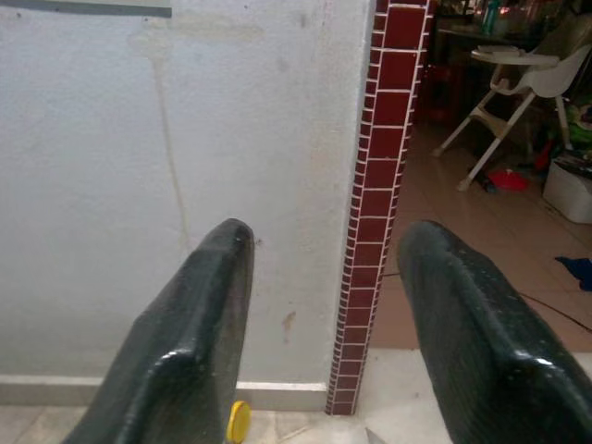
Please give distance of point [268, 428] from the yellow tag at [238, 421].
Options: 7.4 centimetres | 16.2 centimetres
7.4 centimetres

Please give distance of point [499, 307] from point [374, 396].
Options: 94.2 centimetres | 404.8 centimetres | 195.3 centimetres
94.2 centimetres

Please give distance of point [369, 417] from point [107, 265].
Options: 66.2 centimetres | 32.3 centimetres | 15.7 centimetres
66.2 centimetres

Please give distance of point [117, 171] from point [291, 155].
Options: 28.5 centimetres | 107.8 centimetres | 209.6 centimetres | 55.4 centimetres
28.5 centimetres

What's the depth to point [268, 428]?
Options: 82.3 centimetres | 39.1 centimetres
82.3 centimetres

